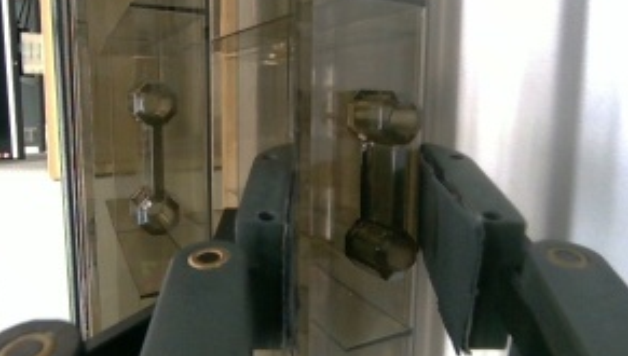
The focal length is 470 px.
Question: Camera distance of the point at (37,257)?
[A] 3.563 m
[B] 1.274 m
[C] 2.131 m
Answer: [B] 1.274 m

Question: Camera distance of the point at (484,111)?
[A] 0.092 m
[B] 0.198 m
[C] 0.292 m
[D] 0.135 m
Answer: [D] 0.135 m

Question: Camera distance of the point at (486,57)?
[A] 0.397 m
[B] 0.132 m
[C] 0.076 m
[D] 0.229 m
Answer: [B] 0.132 m

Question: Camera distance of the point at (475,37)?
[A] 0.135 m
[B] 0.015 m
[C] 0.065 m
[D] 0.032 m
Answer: [A] 0.135 m

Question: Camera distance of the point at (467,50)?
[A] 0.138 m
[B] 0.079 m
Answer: [A] 0.138 m

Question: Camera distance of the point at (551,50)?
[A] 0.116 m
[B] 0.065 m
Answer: [A] 0.116 m

